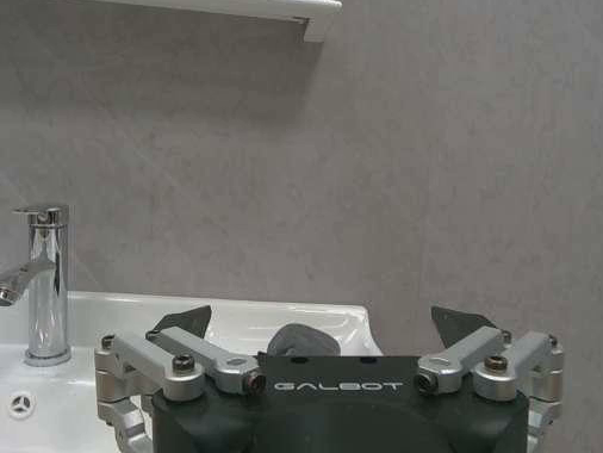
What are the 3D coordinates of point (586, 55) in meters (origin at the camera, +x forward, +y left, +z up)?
(0.676, -0.423, 0.254)

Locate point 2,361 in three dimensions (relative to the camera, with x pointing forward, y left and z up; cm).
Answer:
(55.9, 35.9, -16.3)

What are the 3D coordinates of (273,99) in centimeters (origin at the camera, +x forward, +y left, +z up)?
(63.6, 3.9, 17.5)

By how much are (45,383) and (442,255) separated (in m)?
0.535

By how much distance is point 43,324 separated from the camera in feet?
1.824

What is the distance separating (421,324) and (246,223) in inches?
11.67

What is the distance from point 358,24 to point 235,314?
43.6 cm

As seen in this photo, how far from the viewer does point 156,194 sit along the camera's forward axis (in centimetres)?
63.2

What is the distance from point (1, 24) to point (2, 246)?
0.292 meters

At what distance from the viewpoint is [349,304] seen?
67.5cm

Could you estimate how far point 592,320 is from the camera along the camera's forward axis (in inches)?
28.12

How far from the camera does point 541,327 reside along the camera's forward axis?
0.713m

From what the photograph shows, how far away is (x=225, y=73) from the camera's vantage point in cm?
62.6

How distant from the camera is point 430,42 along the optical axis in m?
0.651

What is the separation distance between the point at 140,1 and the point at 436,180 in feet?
1.521

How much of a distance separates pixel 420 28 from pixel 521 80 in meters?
0.169

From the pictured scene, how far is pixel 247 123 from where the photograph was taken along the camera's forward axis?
2.085 feet

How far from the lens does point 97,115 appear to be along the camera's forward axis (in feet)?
2.014
